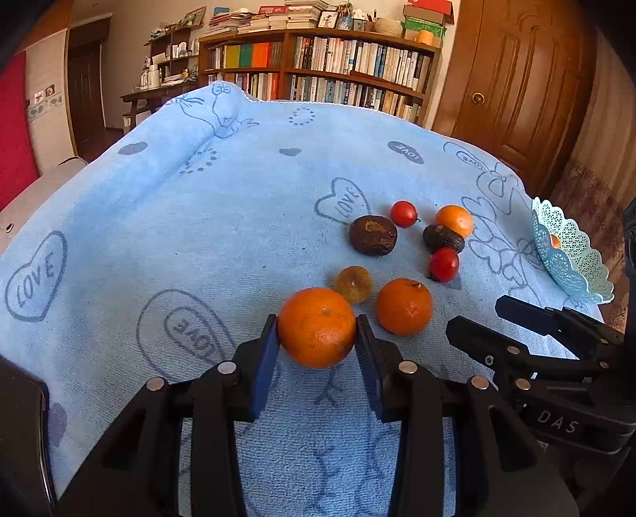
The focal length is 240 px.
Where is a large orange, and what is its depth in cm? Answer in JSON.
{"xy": [317, 326], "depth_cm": 10.5}
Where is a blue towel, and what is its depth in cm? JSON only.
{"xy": [158, 222], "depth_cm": 18.5}
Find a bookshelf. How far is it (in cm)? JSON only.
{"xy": [318, 67], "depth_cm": 104.2}
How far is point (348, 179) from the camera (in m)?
0.273
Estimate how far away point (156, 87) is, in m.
1.384
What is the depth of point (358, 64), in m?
0.942
